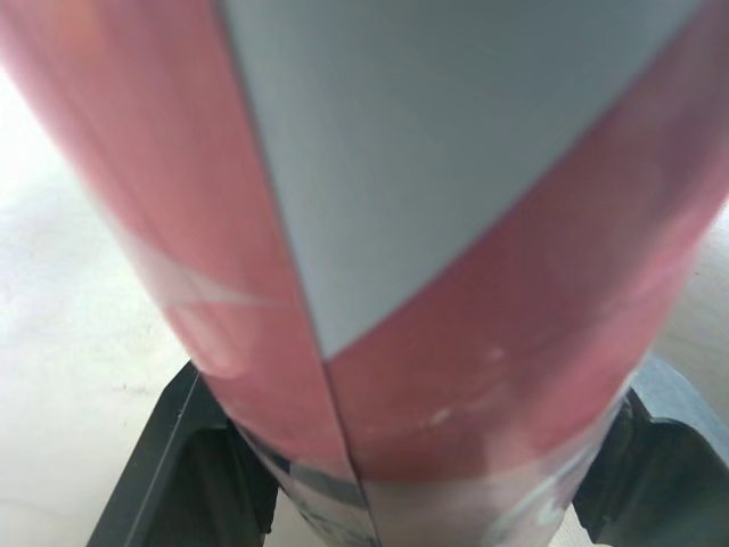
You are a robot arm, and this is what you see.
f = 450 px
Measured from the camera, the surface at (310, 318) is 2.2 in away.
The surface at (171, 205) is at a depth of 2.3 in.
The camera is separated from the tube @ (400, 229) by 2.0 in.
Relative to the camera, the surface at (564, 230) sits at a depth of 2.2 in.
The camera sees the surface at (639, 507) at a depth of 2.6 in.
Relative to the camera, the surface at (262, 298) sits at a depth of 2.3 in.
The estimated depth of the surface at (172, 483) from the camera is 2.3 in.
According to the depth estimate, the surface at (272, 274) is 2.2 in from the camera.
